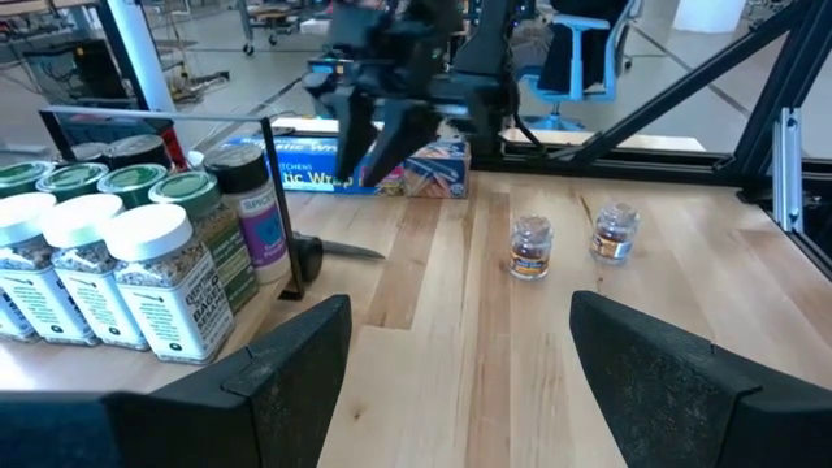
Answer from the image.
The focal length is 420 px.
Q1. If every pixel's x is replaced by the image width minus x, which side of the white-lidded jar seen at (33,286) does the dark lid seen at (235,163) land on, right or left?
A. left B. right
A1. A

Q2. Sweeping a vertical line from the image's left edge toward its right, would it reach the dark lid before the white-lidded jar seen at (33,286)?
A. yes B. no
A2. B

